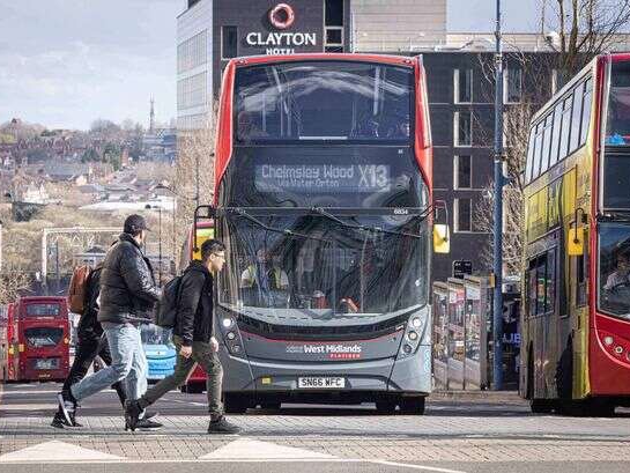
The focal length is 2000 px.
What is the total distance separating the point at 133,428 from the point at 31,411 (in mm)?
10417

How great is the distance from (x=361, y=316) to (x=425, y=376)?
1.08 meters

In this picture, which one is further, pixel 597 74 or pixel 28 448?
pixel 597 74

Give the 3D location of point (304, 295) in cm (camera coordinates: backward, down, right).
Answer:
(-2444, 72, -13)

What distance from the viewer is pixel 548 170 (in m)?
27.5

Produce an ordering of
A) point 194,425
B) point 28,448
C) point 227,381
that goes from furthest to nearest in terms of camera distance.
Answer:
point 227,381 → point 194,425 → point 28,448

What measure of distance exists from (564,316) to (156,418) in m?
5.77

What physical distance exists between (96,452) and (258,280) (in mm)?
8567

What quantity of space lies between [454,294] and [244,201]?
20617 millimetres

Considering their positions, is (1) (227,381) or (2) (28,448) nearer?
(2) (28,448)

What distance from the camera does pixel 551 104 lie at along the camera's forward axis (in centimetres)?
2800

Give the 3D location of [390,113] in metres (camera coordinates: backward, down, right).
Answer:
(-24.58, -1.51, 0.92)

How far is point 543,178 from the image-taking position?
28.1 m

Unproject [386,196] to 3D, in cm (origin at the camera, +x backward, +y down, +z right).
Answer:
(-2450, -50, 88)

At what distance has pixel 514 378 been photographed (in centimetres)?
4589

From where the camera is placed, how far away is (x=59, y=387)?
6063cm

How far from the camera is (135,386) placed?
18713 millimetres

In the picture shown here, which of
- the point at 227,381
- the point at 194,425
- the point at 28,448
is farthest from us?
the point at 227,381

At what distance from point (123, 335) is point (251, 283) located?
5.93 m

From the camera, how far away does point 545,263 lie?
27.4 m

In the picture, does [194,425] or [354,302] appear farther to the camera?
[354,302]

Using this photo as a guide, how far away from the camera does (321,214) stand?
24454mm

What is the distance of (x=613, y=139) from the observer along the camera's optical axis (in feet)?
76.1
